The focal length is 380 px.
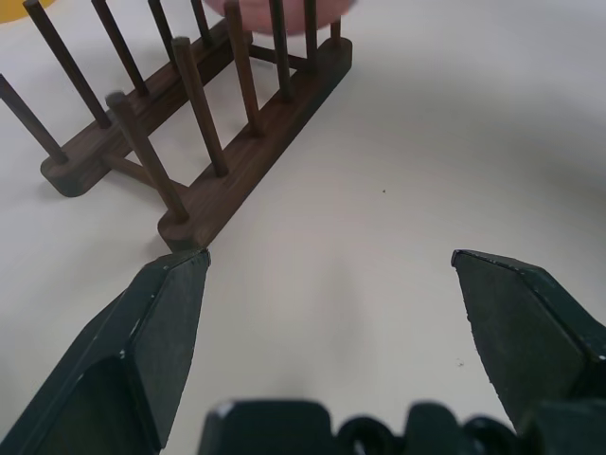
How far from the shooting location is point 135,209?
0.219 m

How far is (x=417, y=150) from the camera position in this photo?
233 millimetres

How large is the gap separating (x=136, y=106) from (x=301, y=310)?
0.179m

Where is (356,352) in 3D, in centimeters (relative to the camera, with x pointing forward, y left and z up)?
(16.1, -2.3, -5.3)

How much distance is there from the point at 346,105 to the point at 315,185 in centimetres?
7.7

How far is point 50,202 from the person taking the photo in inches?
8.96

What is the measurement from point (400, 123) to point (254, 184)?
10.8 cm

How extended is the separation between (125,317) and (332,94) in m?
0.242

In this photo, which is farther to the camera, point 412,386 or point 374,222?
point 374,222

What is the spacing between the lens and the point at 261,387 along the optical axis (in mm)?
153

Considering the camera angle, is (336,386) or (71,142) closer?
(336,386)

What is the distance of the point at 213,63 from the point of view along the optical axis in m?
0.285

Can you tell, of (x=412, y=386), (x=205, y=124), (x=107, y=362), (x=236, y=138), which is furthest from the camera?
(x=236, y=138)

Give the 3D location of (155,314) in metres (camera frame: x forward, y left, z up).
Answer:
(0.068, 0.027, -0.016)

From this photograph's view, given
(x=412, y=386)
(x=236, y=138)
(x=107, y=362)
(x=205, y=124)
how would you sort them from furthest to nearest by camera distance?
1. (x=236, y=138)
2. (x=205, y=124)
3. (x=412, y=386)
4. (x=107, y=362)

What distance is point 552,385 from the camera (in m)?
0.066

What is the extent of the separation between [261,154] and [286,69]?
57mm

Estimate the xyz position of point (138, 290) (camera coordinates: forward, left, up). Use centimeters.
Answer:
(7.1, 3.2, -1.2)

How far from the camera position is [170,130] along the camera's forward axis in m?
0.259

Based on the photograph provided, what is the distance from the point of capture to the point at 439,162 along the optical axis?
22.6 centimetres

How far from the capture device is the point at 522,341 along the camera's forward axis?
74mm

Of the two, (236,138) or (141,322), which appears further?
(236,138)

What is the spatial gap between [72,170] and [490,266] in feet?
0.743
